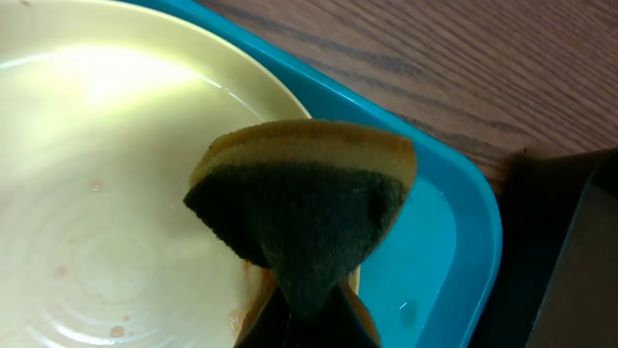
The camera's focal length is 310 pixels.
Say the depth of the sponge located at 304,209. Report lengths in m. approximately 0.069m
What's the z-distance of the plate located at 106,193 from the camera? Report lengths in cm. approximately 11.7cm
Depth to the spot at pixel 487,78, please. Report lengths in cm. approximately 16.1cm
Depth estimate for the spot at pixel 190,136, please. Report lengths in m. approximately 0.121m
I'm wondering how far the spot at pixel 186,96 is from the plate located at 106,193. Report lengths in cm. approximately 4.8cm
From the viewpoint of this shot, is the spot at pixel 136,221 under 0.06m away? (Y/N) N
